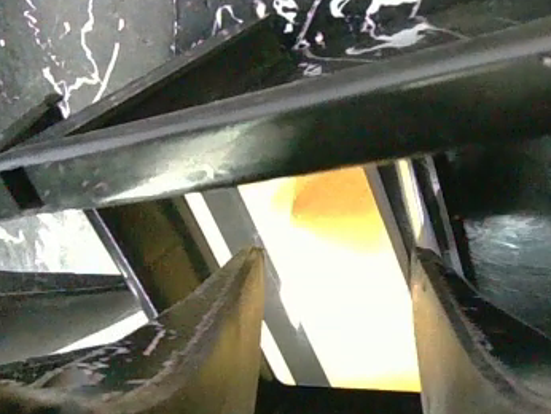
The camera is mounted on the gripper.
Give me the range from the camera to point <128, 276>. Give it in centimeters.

Maybe 15 centimeters.

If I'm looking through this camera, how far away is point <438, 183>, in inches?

I'd estimate 6 inches.

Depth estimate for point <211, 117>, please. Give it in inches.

Around 3 inches.

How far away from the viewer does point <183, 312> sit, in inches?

4 inches from the camera.

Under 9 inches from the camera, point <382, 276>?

Yes.

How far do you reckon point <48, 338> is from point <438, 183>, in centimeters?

12 centimeters

